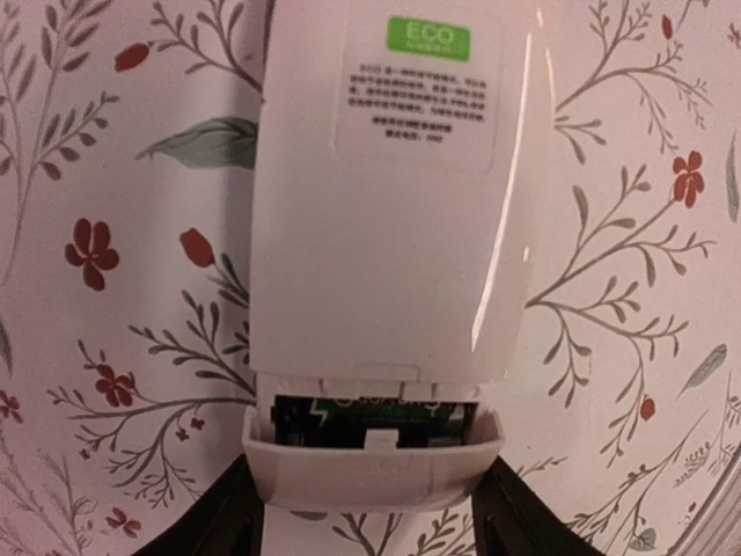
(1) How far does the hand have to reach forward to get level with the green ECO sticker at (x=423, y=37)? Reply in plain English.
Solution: To be level with the green ECO sticker at (x=423, y=37), the gripper must still advance 9 mm.
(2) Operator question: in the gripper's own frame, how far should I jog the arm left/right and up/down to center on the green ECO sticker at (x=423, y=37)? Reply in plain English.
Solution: To line the gripper up with the green ECO sticker at (x=423, y=37) in its own frame, it should move 9 mm right and 98 mm up.
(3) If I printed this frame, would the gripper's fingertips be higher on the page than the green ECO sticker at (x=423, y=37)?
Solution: No.
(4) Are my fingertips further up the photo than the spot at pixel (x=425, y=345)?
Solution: No.
